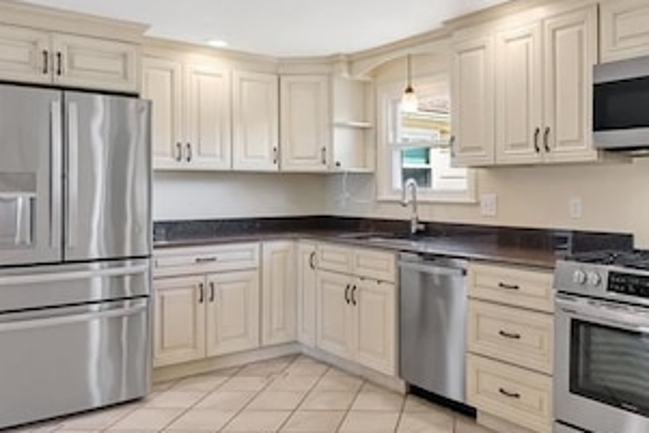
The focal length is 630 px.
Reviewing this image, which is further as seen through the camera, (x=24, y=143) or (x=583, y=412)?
(x=24, y=143)

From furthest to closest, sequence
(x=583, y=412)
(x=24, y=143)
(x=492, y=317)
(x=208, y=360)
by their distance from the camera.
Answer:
1. (x=208, y=360)
2. (x=24, y=143)
3. (x=492, y=317)
4. (x=583, y=412)

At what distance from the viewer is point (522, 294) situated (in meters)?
2.95

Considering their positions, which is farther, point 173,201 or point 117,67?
point 173,201

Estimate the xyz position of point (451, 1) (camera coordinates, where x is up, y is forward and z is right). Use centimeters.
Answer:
(120, 344, 72)

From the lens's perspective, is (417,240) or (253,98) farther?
(253,98)

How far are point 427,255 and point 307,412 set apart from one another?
1.12 metres

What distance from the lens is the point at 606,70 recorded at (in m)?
2.80

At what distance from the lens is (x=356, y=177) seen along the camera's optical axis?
5.37 metres

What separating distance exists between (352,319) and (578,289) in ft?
6.29

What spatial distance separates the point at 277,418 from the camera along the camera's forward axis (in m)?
3.62

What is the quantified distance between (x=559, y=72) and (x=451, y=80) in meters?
0.83

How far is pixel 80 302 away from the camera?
3.91 m

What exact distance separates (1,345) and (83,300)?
1.38 ft

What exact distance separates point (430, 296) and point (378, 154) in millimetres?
1822

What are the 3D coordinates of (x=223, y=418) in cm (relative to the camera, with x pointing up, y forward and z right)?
(-111, 369, -52)

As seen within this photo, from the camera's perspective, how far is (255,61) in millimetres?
5072

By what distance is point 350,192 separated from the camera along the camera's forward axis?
17.9 ft

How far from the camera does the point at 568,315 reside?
2.64m

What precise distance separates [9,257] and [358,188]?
2525mm

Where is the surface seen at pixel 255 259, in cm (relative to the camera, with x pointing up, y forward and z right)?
(-31, 472, -44)

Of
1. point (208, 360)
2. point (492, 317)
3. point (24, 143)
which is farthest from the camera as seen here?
point (208, 360)

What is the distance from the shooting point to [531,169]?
3.71m
